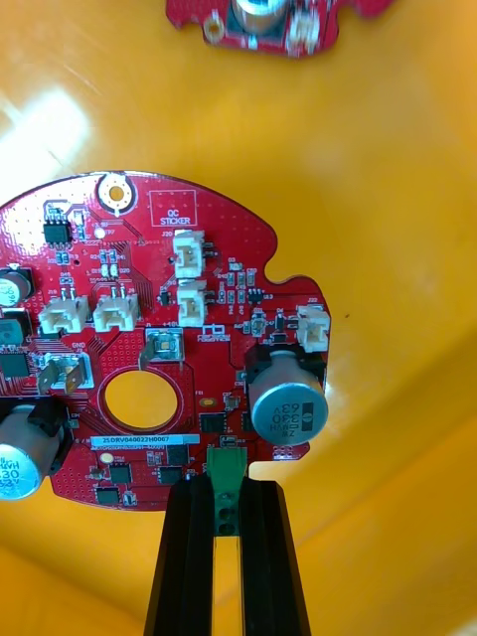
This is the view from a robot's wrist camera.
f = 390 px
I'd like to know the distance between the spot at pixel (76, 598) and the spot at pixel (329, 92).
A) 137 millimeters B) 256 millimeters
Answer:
B)
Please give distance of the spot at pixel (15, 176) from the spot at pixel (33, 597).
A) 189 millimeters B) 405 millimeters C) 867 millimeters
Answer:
A)
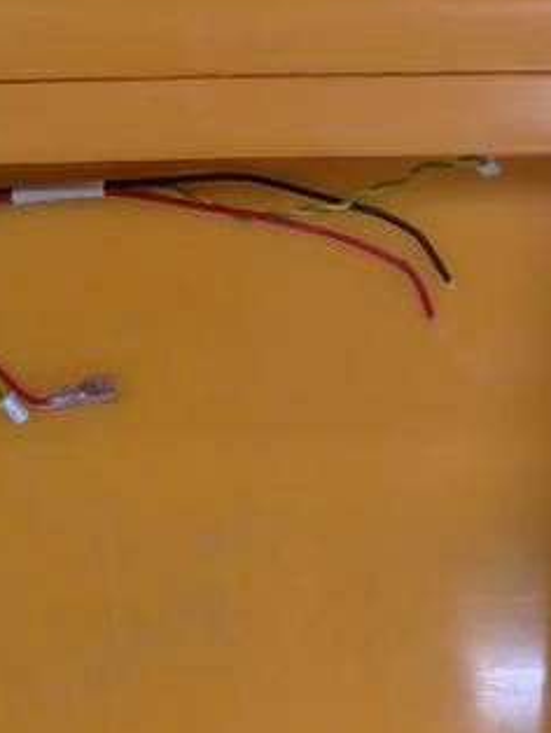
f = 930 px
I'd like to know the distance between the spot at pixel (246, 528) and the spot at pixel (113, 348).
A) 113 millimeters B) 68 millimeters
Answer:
B)
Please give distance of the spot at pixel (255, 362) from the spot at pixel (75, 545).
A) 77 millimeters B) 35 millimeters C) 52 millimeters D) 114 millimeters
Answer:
A)
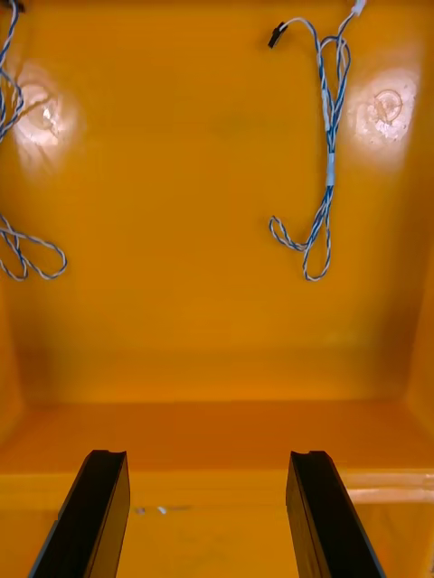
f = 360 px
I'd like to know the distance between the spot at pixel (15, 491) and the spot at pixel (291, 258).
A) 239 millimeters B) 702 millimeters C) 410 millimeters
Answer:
A)
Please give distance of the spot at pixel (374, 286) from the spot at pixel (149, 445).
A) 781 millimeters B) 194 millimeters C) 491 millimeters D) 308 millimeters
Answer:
B)
